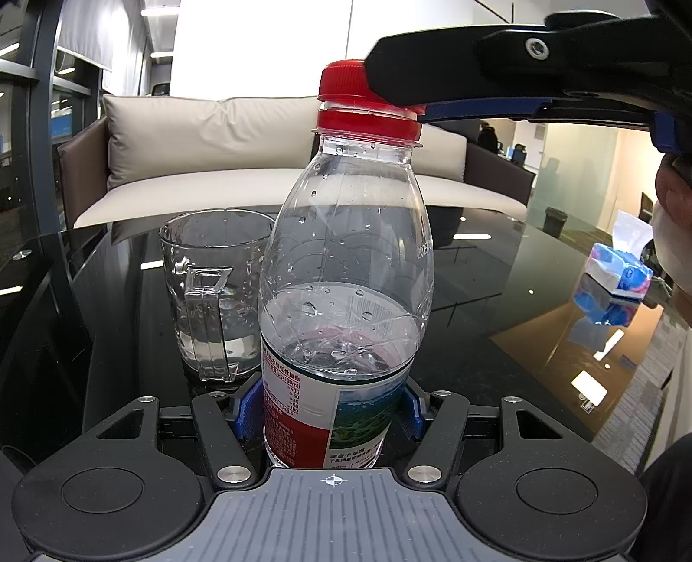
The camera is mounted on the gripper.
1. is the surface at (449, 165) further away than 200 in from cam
No.
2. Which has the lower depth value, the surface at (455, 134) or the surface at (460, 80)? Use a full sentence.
Between the surface at (455, 134) and the surface at (460, 80), the one that comes first in depth is the surface at (460, 80).
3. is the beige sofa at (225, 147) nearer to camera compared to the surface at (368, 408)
No.
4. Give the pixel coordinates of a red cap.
(346, 82)
